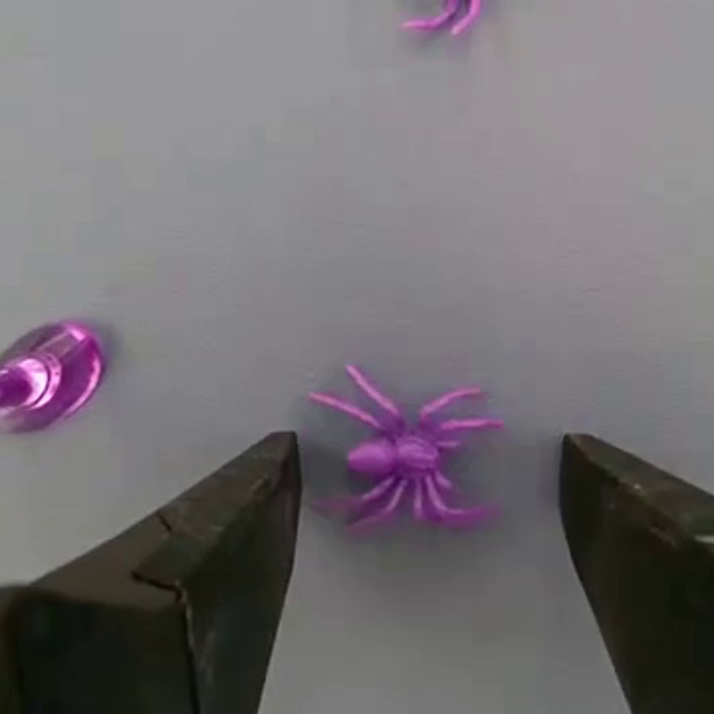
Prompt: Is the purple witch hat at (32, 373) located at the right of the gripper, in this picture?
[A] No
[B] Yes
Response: A

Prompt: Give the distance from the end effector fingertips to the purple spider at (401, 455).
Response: 7 mm.

